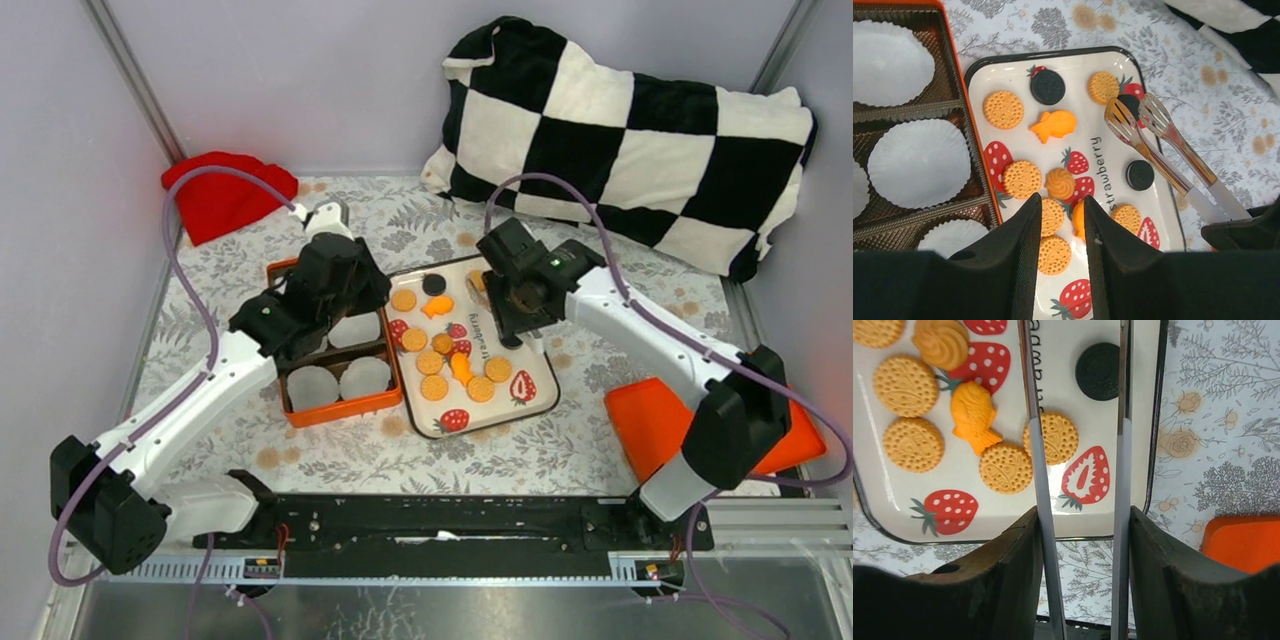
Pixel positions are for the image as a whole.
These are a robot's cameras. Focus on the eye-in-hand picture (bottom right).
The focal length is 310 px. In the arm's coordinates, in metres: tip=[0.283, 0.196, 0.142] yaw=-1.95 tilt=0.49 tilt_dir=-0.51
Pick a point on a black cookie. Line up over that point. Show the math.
Black cookie: at (1098, 369)
Where the gripper would land: (1077, 440)
Gap right in the picture: about 0.019 m
Gap up in the picture: about 0.058 m
Picture right, in the arm's axes = (cos(yaw), sin(yaw)) = (cos(-1.95), sin(-1.95)) = (-0.370, -0.929)
Picture up, in the arm's axes = (-sin(yaw), cos(yaw)) = (0.929, -0.370)
Move = gap right * picture right + gap up * picture up = 0.019 * (-0.370, -0.929) + 0.058 * (0.929, -0.370) = (0.047, -0.039) m
Target = tip + move = (0.283, 0.196) + (0.047, -0.039) = (0.330, 0.157) m
Distance to move = sqrt(0.047^2 + (-0.039)^2) = 0.061 m
Lined up before moving (within 0.02 m)? 0.061 >= 0.02, so no
